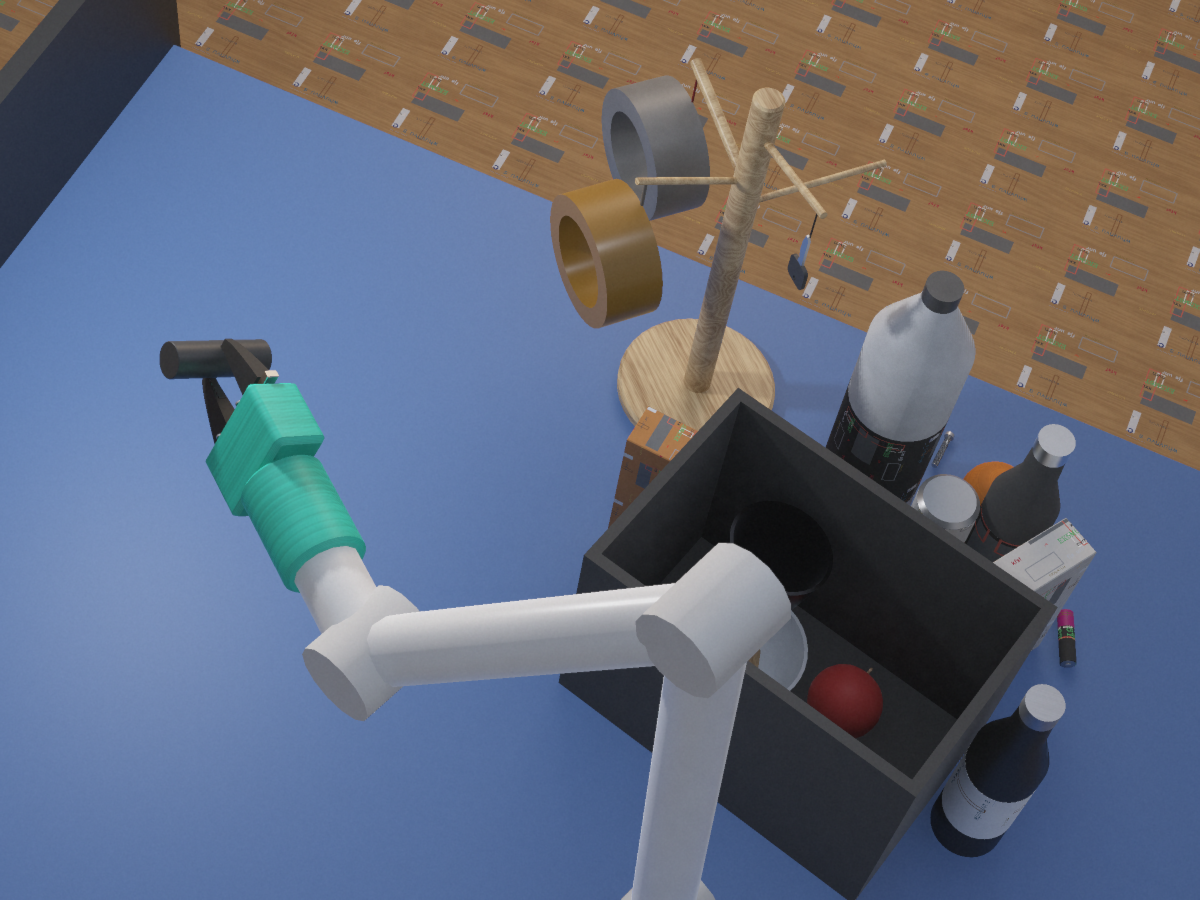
how far the cylinder at (205, 358) from the bottle at (997, 775)
[1] 1.0 meters [2] 0.7 meters [3] 1.6 meters [4] 2.4 meters
2
Which is the far one, point (626, 860) or the cylinder at (205, 358)?
[1] the cylinder at (205, 358) [2] point (626, 860)
2
Where along the depth axis is point (855, 882), counting from the camera?
[1] 0.5 meters [2] 0.9 meters [3] 1.7 meters
3
How far into the scene is the bottle at (997, 775), counting from the camera?
[1] 1.0 meters [2] 1.6 meters
2
How much distance separates the camera from point (199, 484)?
[1] 1.1 meters [2] 1.8 meters
2
Let me check the distance from point (855, 882) to point (469, 96).
[1] 1.7 meters [2] 1.0 meters
1
Quick check: how far is point (775, 513) from point (1133, 309)?
[1] 1.5 meters [2] 1.0 meters
1
Out of point (835, 37) and point (775, 513), which is closer in?
[1] point (835, 37) [2] point (775, 513)
2
